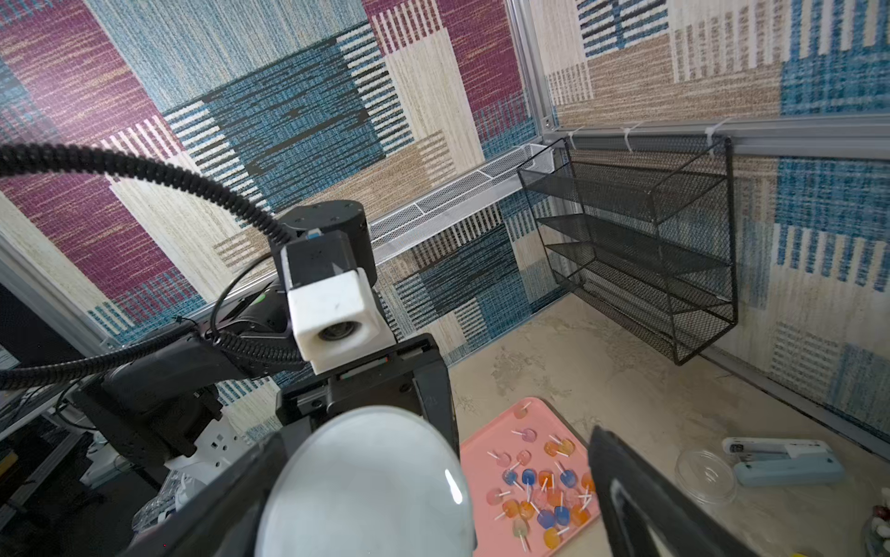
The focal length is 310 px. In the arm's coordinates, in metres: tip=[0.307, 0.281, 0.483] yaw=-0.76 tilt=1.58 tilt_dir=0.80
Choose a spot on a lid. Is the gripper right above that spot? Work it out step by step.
Lid: at (706, 478)
Spot straight below the gripper: (441, 454)
Gap right in the image ≈ 0.187 m
Gap up in the image ≈ 0.161 m (measured in the arm's xy plane; from this camera angle, the point appears below the landing spot)
Image right, in the arm's axes = (cos(yaw), sin(yaw)) = (cos(-0.76), sin(-0.76)) = (0.725, -0.689)
Image up, in the arm's axes = (-sin(yaw), cos(yaw)) = (0.689, 0.725)
Move = gap right × image right + gap up × image up = 0.187 × (0.725, -0.689) + 0.161 × (0.689, 0.725) = (0.247, -0.012) m
Goal = tip + move = (0.307, 0.281) + (0.247, -0.012) = (0.554, 0.269) m
Distance to move = √(0.247² + (-0.012)²) = 0.247 m
Lined up (within 0.02 m)? 0.247 ≥ 0.02, so no
